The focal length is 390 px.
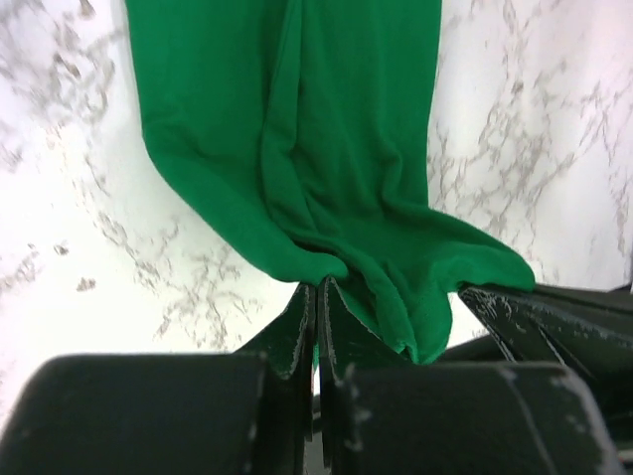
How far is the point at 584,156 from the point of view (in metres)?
0.355

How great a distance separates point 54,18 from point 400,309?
0.724 feet

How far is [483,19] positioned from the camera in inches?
10.85

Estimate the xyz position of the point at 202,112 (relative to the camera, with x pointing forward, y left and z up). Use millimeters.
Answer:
(222, 65, 71)

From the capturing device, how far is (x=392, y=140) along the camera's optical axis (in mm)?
265

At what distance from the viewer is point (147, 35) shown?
0.662ft

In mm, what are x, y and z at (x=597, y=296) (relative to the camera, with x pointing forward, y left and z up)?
(181, -133, -28)

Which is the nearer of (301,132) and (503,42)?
(301,132)

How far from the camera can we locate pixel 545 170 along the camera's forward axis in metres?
0.342

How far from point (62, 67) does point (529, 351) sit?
0.279m

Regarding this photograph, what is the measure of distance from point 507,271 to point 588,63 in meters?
0.248

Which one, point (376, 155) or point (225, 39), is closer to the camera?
point (225, 39)

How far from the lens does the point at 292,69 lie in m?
0.227

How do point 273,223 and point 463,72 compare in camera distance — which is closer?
point 273,223

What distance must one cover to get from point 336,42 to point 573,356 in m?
0.213

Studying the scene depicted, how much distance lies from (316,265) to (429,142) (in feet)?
0.507

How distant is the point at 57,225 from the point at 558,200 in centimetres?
40.1

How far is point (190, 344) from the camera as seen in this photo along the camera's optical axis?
0.886 ft

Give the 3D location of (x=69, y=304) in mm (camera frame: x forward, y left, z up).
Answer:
(234, 149, -40)

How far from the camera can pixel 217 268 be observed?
0.260 metres

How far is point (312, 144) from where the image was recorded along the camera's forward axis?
243mm

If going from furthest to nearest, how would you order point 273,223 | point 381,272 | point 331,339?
point 273,223, point 381,272, point 331,339

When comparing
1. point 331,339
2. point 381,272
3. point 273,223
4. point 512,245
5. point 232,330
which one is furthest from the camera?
point 512,245
